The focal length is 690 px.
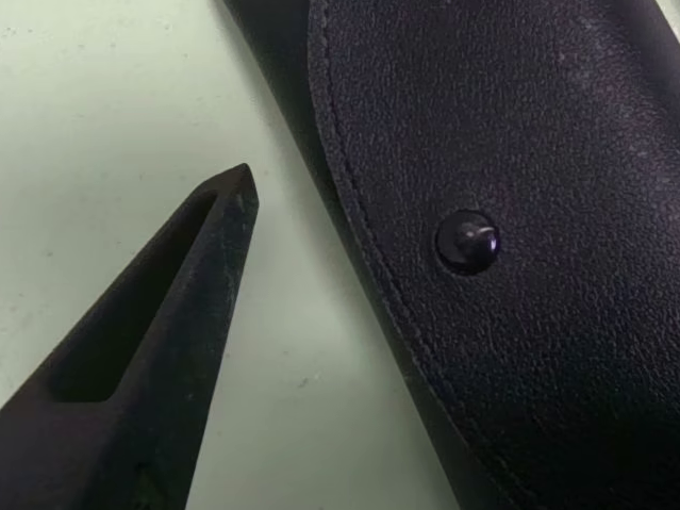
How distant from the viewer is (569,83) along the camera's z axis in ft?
0.330

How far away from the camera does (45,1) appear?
0.161 m

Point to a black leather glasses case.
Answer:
(547,249)

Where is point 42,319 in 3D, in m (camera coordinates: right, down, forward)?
(-0.057, 0.012, 0.148)

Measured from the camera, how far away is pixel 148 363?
0.085m

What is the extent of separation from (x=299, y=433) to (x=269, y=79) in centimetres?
6.8

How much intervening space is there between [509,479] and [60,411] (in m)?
0.062

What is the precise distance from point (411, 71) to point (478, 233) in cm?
2.9

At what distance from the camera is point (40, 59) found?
158 millimetres

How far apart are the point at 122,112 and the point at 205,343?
2.82 inches

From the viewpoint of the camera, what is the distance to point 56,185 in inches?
6.01

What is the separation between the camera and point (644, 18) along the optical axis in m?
0.102

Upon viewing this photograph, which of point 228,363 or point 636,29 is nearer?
point 636,29

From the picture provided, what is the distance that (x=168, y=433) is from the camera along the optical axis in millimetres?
90

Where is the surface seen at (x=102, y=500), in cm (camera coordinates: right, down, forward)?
(-2.3, 2.4, 7.4)

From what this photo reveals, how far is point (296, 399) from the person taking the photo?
138 millimetres

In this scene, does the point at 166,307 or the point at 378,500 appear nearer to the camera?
the point at 166,307

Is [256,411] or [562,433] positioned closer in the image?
[562,433]
